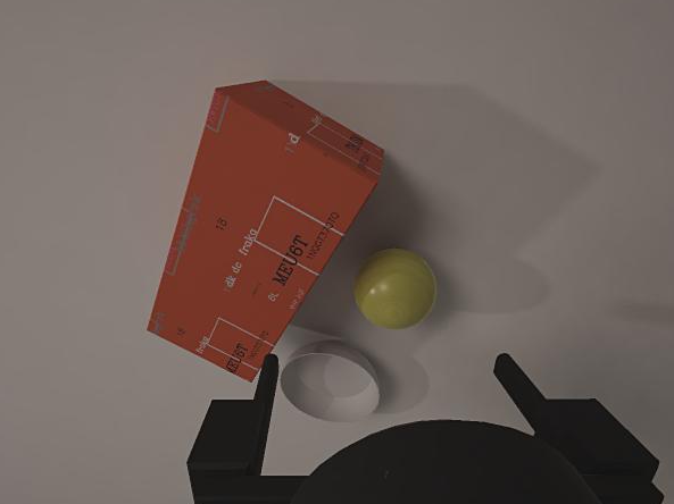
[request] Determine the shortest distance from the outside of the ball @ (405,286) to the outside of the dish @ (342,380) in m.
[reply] 0.04
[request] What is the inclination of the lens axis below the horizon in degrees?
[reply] 60
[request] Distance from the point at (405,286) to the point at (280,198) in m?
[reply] 0.07
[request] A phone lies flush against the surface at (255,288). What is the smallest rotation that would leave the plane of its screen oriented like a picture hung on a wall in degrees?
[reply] 90
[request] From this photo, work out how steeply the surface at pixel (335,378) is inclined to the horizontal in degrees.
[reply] 0
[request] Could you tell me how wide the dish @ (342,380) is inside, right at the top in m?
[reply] 0.07
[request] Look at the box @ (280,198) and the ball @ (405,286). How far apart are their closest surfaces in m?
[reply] 0.02
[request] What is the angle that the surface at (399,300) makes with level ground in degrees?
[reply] 21
